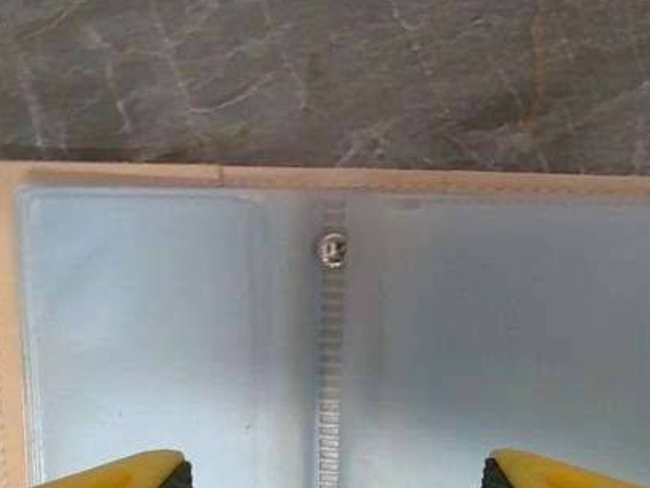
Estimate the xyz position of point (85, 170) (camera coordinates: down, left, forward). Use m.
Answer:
(-0.015, 0.050, 0.133)

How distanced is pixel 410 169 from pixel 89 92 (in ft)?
0.230

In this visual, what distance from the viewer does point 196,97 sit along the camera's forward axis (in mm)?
126

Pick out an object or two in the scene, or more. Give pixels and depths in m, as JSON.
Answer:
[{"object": "card holder", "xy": [135, 328], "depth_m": 0.127}]

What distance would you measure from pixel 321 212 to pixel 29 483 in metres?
0.092

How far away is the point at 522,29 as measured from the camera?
0.108 metres

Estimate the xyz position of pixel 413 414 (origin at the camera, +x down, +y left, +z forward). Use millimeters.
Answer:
(31, -16, 114)

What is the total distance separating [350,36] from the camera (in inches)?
4.58

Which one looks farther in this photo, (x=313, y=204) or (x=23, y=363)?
(x=23, y=363)

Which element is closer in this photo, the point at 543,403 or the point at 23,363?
the point at 543,403

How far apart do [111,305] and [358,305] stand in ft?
0.169

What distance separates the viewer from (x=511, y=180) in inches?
4.35

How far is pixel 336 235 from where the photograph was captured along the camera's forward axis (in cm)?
11.4

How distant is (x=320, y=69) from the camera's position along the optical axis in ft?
0.389

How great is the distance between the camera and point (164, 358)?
0.126 meters

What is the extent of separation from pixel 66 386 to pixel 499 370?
0.089 meters

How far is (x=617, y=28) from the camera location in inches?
4.10
